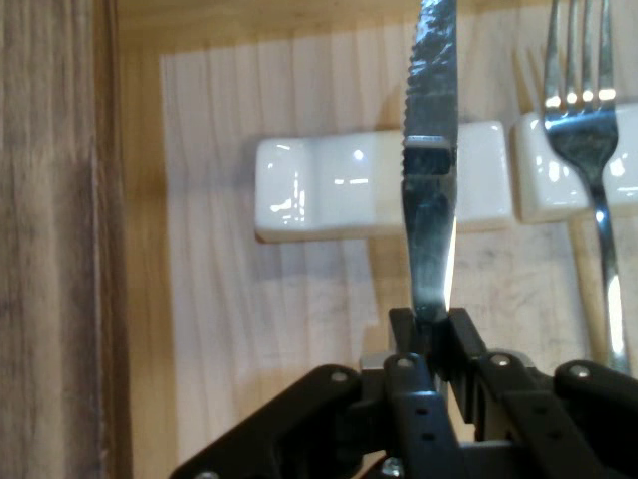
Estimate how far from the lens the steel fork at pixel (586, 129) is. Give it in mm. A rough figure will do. 236 mm
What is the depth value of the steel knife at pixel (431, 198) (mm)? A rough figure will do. 168 mm
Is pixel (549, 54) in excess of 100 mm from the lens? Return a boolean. True
